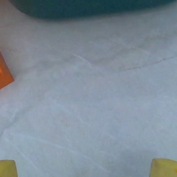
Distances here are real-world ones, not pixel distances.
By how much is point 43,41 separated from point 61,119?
58 millimetres

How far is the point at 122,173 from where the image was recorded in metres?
0.154

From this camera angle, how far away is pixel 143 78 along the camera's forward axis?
0.552ft

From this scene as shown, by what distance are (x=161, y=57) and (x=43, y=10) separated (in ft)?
0.269

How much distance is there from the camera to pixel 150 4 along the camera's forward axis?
173mm

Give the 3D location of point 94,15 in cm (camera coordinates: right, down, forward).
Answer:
(0.4, -5.0, 18.0)

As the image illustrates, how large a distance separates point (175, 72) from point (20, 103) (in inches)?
4.01

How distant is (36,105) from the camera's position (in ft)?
0.569

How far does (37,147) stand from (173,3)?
0.432ft

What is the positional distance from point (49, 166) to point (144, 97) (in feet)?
0.232

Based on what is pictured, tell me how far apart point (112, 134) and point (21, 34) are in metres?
0.097

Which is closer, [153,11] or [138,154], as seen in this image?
[138,154]

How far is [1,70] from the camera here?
16.4 cm

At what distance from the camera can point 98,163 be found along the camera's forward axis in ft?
0.517

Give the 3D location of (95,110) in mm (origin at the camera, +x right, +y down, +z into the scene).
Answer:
(4, 13, 167)

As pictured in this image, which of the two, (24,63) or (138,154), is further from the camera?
(24,63)

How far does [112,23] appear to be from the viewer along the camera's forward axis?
7.20 inches

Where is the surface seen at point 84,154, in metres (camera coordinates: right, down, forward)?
(-0.002, 0.039, 0.160)

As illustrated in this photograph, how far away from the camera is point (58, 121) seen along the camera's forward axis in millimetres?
168

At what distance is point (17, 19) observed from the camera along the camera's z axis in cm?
19.6
